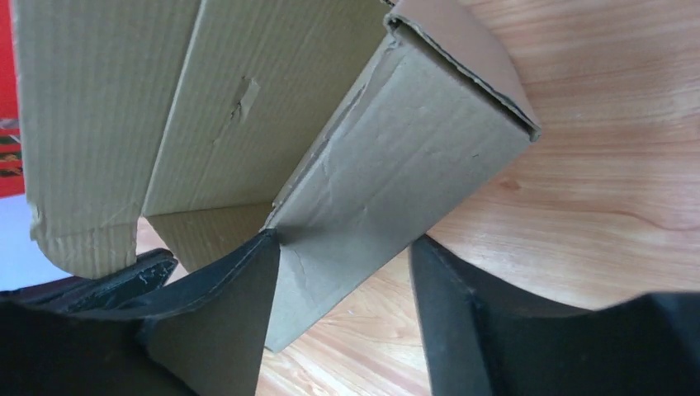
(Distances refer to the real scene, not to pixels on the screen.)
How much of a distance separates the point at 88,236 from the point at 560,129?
0.23 m

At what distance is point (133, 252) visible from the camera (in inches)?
8.27

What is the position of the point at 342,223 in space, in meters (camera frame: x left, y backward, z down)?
(0.002, -0.132, 0.010)

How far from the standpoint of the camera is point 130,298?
8.48 inches

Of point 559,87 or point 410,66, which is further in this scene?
point 559,87

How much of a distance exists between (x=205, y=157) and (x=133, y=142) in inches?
1.48

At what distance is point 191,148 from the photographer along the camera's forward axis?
17.6 centimetres

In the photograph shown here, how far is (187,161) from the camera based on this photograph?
18.1cm

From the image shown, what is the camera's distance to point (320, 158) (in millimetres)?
123

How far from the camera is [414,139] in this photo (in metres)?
0.11

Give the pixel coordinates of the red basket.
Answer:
[5, 82]

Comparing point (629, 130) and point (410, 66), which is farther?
point (629, 130)

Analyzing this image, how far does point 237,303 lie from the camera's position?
0.297 feet

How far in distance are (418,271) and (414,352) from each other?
0.387ft

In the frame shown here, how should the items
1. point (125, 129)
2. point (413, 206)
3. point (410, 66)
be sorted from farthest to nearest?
1. point (125, 129)
2. point (413, 206)
3. point (410, 66)

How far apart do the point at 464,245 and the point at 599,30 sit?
11.2 cm

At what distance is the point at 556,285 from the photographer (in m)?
0.16

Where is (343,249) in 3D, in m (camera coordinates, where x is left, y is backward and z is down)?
(0.001, -0.136, 0.020)
